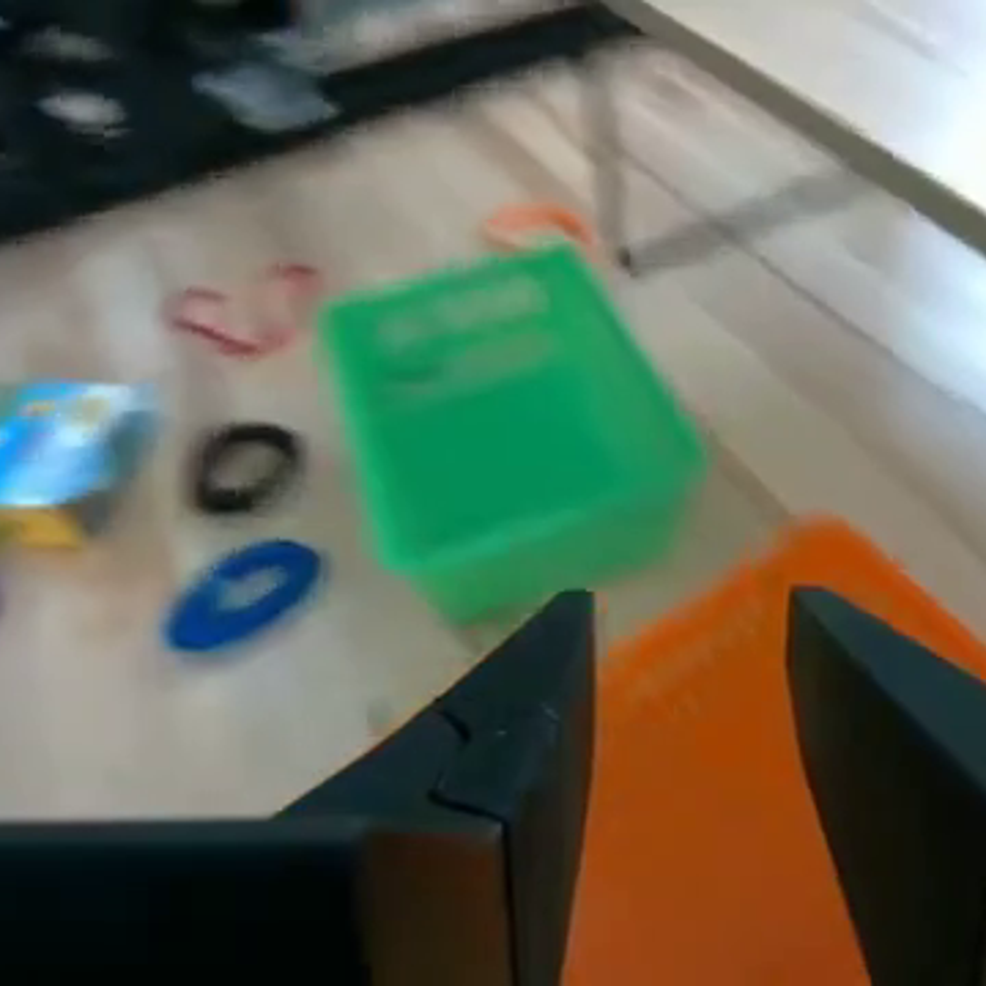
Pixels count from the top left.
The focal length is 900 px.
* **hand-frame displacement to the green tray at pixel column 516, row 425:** Left 2.3 inches / down 2.3 inches / forward 11.2 inches
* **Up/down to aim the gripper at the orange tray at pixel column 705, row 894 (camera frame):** Down
